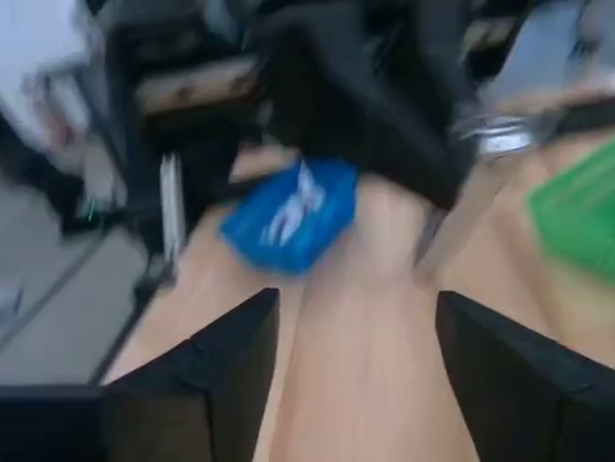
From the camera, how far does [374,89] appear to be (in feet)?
0.484

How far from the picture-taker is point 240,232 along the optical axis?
505 millimetres

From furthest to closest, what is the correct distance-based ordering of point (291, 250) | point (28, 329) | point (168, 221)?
point (28, 329), point (168, 221), point (291, 250)

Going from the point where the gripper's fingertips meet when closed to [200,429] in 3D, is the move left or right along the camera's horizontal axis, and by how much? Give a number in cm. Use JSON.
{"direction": "left", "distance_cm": 3.1}

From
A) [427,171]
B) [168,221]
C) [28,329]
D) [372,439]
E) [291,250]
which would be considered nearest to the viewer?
[427,171]

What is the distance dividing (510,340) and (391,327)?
0.958 feet

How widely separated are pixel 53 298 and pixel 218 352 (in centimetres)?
237.7

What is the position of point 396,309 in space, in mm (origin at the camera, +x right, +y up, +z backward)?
(80, -71, -370)

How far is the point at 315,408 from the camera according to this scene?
313 millimetres

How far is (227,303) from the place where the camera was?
17.90 inches

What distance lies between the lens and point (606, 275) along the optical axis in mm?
319

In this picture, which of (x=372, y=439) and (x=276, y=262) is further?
(x=276, y=262)

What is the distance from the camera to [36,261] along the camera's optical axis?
2.503 m

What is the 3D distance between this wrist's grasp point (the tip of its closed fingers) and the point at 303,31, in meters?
0.097

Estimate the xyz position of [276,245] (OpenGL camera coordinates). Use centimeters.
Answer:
(-3.2, -1.5, -43.7)

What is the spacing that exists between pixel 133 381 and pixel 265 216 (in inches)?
18.74

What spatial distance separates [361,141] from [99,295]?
6.808 feet

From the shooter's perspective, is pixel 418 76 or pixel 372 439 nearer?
pixel 418 76

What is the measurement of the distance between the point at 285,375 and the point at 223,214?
13.57 inches

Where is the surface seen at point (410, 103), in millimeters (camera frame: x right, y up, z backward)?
(41, 51, -165)

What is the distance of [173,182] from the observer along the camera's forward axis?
1.985 feet

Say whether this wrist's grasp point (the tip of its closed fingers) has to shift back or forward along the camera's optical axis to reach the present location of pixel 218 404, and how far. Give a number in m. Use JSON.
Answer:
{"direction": "back", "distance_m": 0.044}

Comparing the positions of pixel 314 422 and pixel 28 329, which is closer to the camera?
pixel 314 422

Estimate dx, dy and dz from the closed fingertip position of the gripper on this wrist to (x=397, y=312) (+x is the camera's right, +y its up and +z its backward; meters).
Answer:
(0.065, -0.053, -0.258)

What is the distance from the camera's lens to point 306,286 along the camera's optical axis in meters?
0.437

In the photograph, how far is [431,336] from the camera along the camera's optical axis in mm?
334

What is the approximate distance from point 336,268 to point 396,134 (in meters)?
0.313
